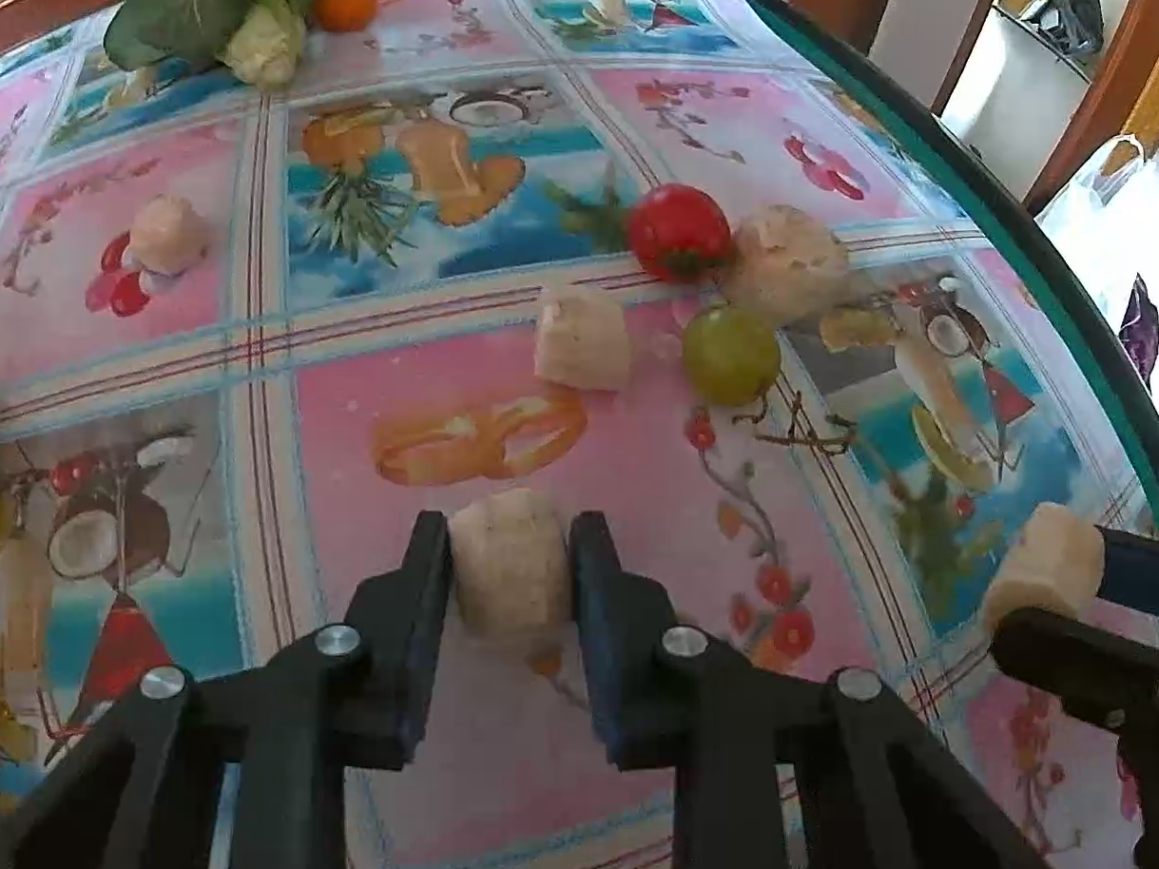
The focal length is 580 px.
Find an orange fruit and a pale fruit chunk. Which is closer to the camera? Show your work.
Orange fruit: pixel (349, 5), depth ~ 25.9 cm
Pale fruit chunk: pixel (507, 537), depth ~ 10.6 cm
Comparison: 10.6 < 25.9
Answer: pale fruit chunk
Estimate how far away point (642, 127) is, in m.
0.227
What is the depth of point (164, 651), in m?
0.106
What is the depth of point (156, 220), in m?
0.158
